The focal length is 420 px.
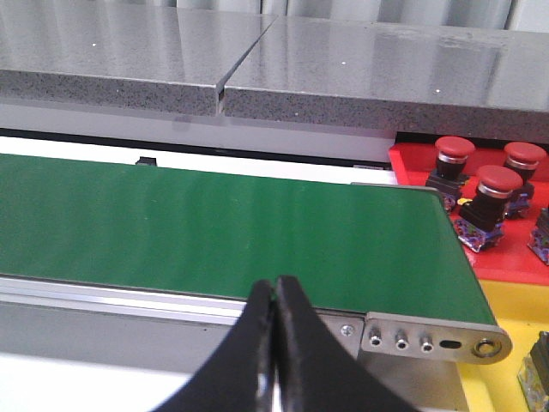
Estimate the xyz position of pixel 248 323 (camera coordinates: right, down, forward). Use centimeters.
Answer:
(-0.5, 2.6, 8.8)

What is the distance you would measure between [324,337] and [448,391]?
22.9 cm

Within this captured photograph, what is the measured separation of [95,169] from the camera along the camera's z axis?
0.372 meters

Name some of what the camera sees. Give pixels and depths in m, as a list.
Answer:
- red tray (412,162): 0.543 m
- yellow tray (506,299): 0.332 m

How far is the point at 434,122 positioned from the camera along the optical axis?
1.651 ft

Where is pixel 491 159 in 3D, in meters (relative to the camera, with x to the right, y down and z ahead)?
(0.271, -0.045, 0.524)

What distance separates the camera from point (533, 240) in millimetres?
407

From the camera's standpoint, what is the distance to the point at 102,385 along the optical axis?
10.84 inches

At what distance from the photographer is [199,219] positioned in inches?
12.48

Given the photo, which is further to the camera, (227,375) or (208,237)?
(208,237)

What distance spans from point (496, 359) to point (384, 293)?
70 millimetres

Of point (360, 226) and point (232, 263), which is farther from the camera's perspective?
point (360, 226)

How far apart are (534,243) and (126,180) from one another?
0.381m

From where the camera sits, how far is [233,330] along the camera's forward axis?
0.085 metres

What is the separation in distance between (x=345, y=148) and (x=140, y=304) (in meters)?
0.372

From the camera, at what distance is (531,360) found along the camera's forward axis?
27.5cm

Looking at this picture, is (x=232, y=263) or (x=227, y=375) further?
(x=232, y=263)

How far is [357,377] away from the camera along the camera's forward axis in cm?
6.9
